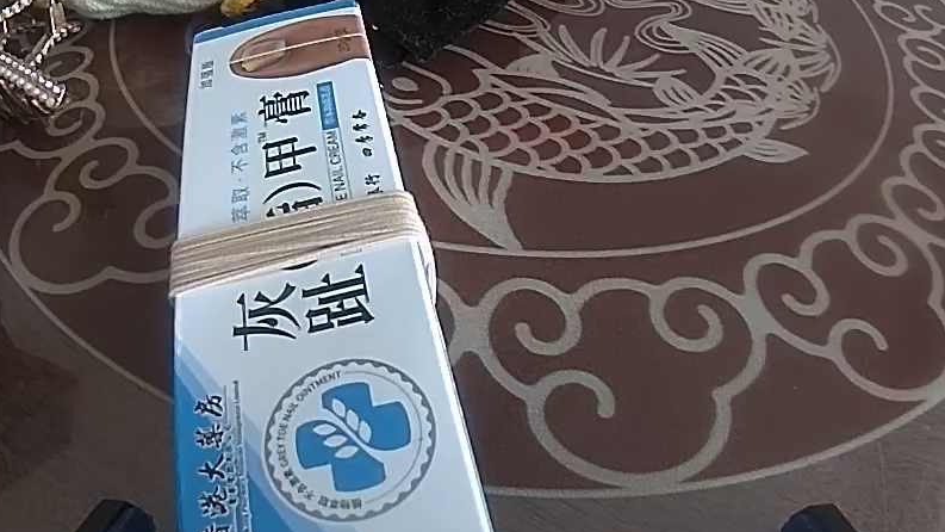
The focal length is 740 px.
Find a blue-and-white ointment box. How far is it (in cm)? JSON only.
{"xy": [321, 348], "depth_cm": 10.6}
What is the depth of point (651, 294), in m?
0.145
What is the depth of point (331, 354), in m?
0.105
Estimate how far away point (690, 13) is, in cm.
20.8
